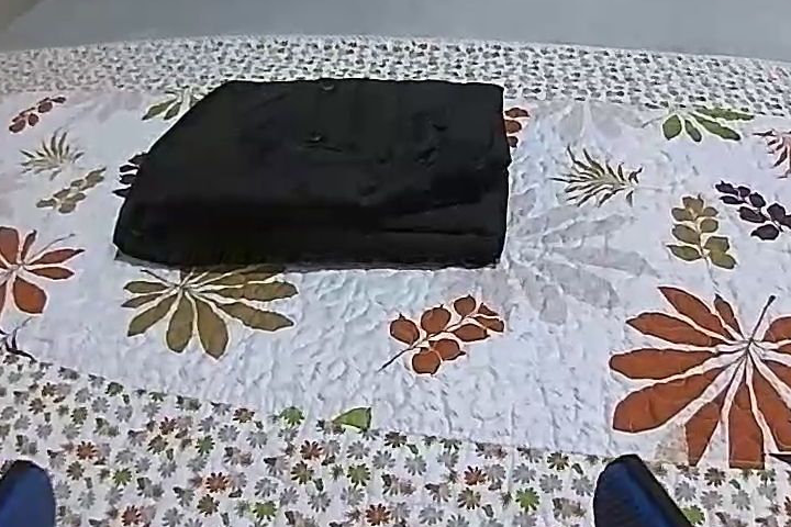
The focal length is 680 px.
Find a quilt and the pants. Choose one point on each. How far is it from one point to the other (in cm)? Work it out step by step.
Quilt: pixel (710, 236), depth ≈ 49.7 cm
Pants: pixel (325, 170), depth ≈ 53.4 cm
Difference in the image plane ≈ 32.5 cm
Depth difference = 53.4 - 49.7 = 3.7 cm
Distance = sqrt(difference in the image plane^2 + depth difference^2) = sqrt(32.5^2 + 3.7^2) = 32.7 cm
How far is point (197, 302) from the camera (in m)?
0.518
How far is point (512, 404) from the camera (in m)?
0.406
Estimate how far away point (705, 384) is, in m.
0.388
